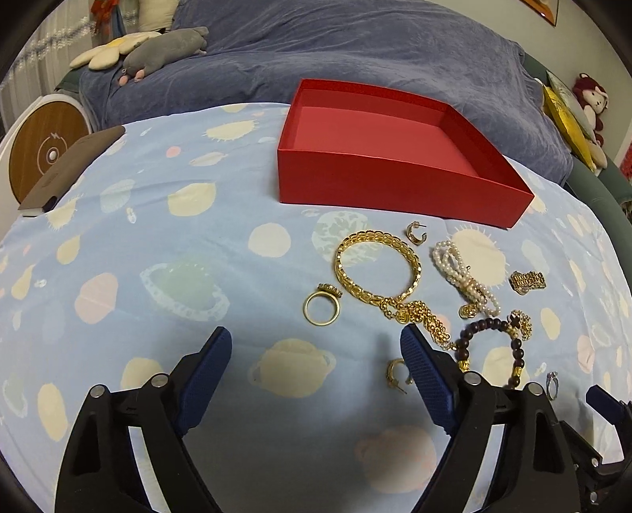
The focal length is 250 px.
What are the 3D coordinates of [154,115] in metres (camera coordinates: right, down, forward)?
(-0.593, -0.527, 0.652)

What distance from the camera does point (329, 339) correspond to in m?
0.13

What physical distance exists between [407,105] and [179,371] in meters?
0.42

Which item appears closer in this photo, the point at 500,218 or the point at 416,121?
the point at 500,218

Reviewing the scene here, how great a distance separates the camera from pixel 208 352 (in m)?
0.09

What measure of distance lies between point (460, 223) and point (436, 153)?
0.440ft

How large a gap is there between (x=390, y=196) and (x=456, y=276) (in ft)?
0.26

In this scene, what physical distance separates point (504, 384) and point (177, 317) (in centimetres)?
21.6

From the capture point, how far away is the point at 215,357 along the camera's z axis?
0.09 metres

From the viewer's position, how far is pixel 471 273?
166mm

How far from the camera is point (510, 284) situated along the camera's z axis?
0.16m

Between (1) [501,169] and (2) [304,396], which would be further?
(1) [501,169]

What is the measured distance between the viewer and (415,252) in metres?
0.17

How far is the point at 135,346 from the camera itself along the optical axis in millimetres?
112

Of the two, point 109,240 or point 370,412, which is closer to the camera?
point 370,412

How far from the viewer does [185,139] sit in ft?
0.84

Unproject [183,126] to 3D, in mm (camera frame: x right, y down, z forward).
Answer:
(-189, -187, 278)
